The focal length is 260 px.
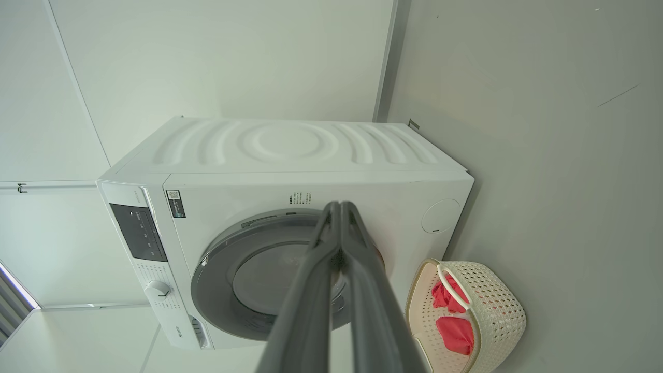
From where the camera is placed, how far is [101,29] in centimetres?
65.4

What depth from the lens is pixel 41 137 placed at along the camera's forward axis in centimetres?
74.4

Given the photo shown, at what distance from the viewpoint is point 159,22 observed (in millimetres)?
657

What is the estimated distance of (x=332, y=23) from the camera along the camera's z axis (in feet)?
2.416

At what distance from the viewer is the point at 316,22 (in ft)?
2.393
